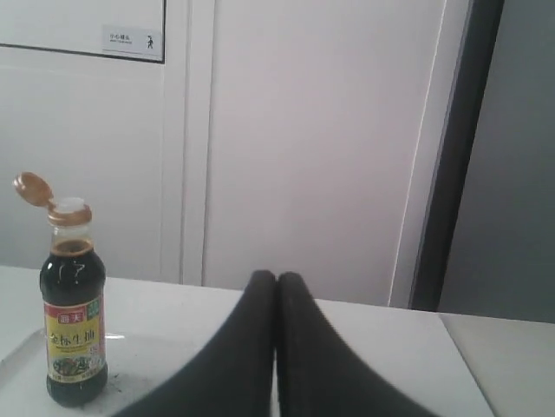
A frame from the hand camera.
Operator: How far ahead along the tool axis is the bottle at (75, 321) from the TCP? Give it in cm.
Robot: 28.8
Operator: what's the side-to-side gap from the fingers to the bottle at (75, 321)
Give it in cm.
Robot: 21.4 left
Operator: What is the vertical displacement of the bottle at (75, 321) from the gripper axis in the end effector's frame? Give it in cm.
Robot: 22.4 down
